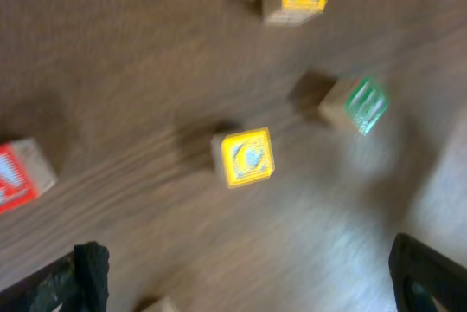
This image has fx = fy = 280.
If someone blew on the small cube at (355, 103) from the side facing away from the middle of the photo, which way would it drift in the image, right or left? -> Left
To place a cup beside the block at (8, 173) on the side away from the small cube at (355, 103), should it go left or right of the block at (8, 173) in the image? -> Left
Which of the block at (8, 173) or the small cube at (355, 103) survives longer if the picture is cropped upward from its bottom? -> The small cube
